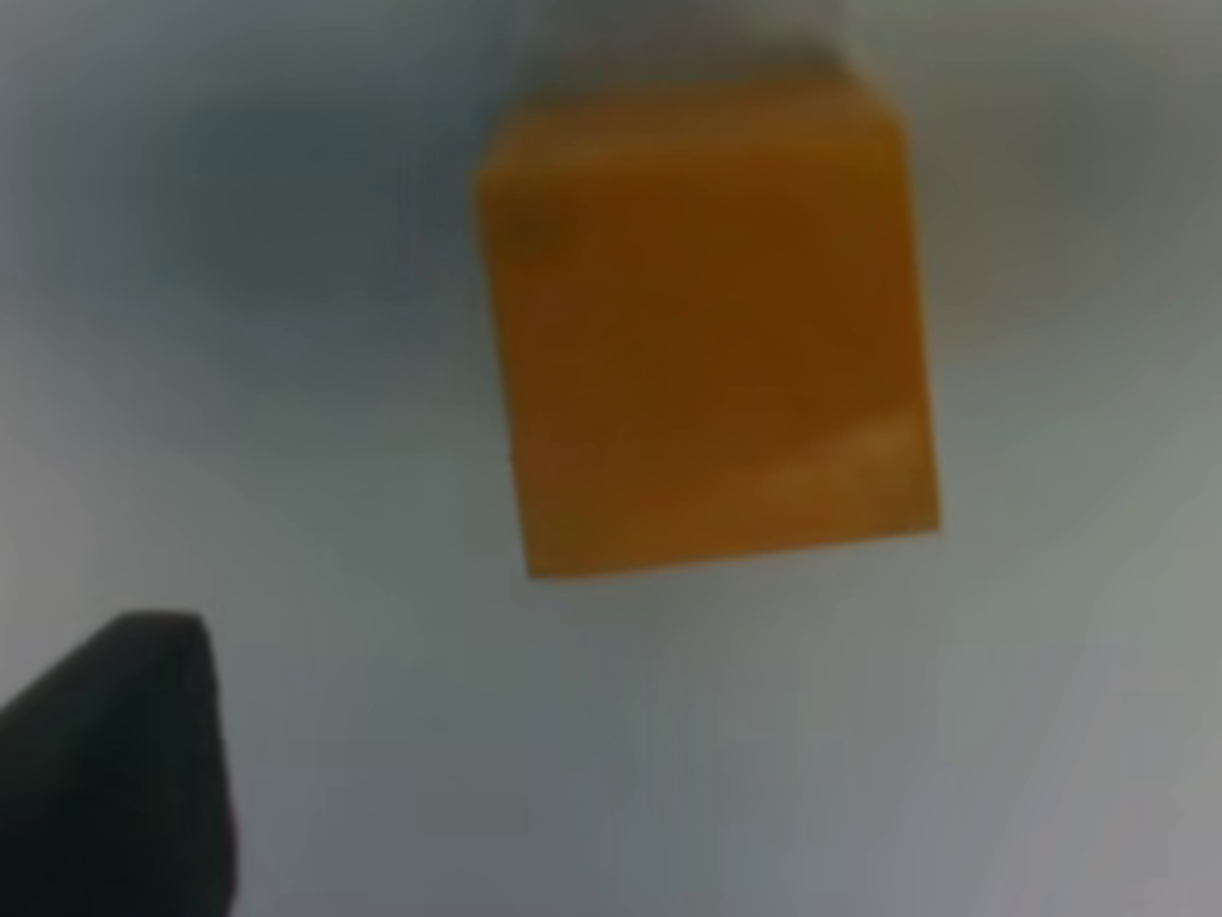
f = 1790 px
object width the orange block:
38 mm
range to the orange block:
162 mm
